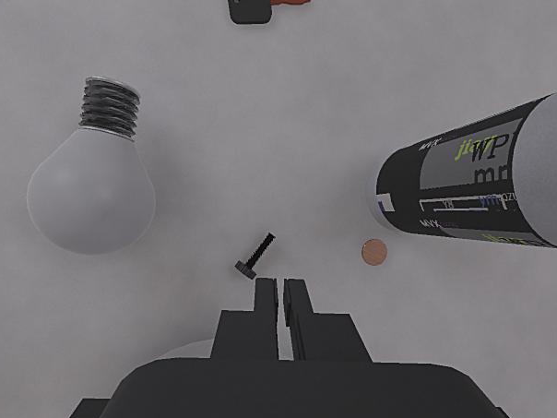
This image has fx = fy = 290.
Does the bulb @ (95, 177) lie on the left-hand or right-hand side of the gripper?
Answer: left
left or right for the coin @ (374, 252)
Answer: right
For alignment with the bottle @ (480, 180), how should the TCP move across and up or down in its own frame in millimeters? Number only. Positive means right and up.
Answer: [77, 52]
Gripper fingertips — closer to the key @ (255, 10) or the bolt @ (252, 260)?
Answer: bolt
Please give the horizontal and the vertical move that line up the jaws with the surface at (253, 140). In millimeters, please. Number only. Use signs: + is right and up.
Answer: [-14, 67]
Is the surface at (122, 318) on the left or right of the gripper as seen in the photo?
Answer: left
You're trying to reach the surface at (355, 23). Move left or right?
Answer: right
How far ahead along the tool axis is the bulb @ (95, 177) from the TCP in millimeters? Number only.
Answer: 6
